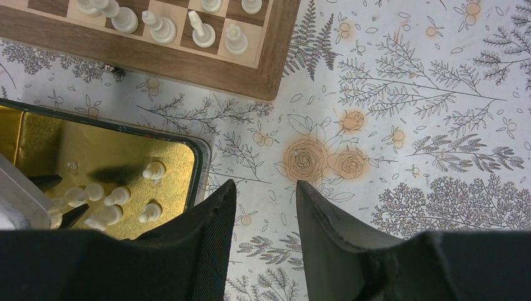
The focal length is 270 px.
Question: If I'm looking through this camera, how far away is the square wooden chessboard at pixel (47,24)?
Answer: 8.4 inches

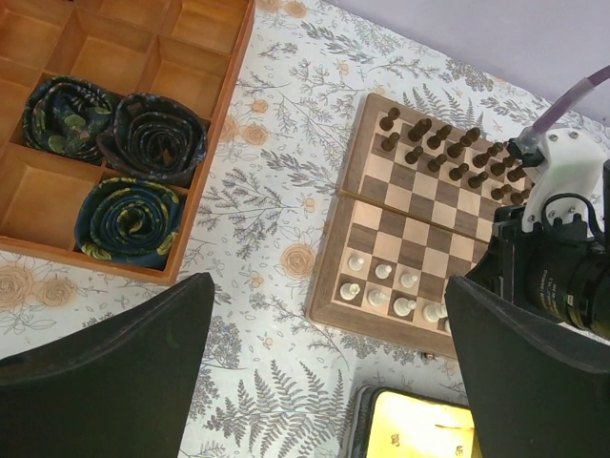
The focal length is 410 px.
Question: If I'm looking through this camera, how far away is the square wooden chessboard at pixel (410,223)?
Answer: 19.0 inches

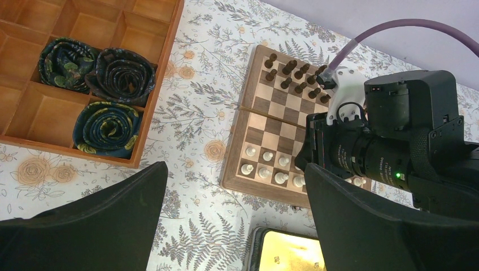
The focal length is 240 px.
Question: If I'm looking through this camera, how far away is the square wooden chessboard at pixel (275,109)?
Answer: 18.2 inches

